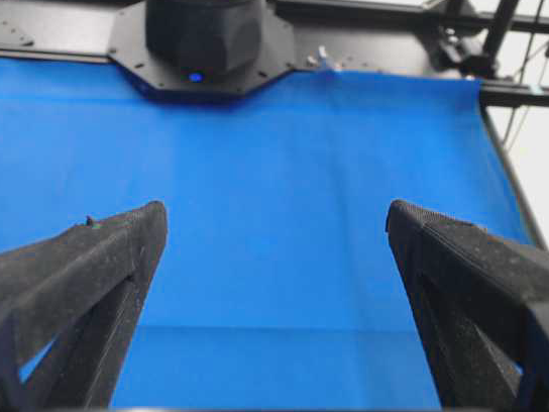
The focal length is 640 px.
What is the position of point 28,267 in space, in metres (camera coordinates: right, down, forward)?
(-0.043, 0.011, 0.111)

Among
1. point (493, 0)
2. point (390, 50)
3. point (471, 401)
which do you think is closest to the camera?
point (471, 401)

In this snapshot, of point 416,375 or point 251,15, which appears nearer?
point 416,375

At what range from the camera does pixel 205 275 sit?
0.503 metres

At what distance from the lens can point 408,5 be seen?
80.3cm

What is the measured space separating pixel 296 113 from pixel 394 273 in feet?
0.680

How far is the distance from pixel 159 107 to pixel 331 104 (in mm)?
176

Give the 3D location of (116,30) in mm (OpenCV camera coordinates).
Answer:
(-168, -186, 676)

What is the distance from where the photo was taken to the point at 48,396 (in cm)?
12.5

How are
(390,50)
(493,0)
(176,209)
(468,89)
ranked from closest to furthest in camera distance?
1. (176,209)
2. (468,89)
3. (390,50)
4. (493,0)

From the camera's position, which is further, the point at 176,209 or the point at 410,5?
the point at 410,5

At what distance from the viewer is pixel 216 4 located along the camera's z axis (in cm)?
60.4

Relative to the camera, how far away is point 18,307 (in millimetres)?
95

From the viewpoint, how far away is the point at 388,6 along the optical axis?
794 mm

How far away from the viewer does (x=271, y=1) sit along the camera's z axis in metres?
0.777

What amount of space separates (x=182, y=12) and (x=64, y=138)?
16.3 cm

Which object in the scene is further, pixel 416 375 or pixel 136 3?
pixel 136 3

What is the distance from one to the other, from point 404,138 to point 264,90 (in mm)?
150

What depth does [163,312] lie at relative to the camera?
47.7cm

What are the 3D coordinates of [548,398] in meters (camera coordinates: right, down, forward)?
(0.037, 0.026, 0.087)

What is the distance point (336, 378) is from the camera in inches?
18.07

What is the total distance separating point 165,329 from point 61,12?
444mm

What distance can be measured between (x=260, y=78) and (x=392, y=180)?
0.170m
